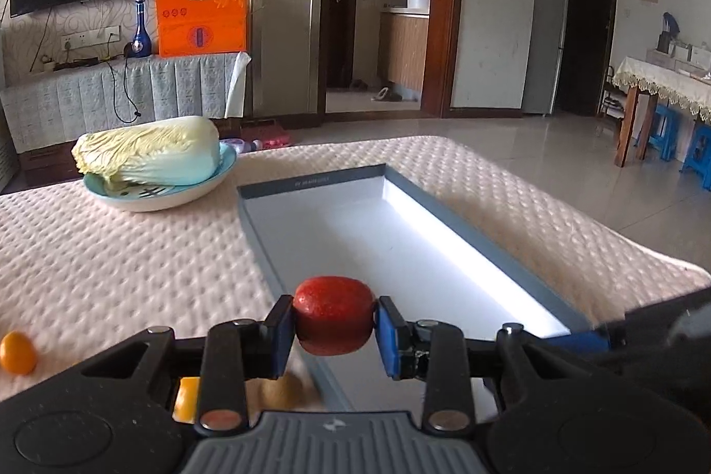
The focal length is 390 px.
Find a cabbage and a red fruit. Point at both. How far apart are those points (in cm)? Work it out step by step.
Cabbage: at (177, 150), depth ≈ 42.3 cm
Red fruit: at (335, 309), depth ≈ 13.8 cm
Offset across the image ≈ 21.5 cm
Depth offset = 42.3 − 13.8 = 28.5 cm
Total distance = √(offset across the image² + depth offset²) = √(21.5² + 28.5²) = 35.7 cm
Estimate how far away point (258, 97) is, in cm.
213.5
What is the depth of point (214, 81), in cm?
163.0
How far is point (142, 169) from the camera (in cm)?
42.4
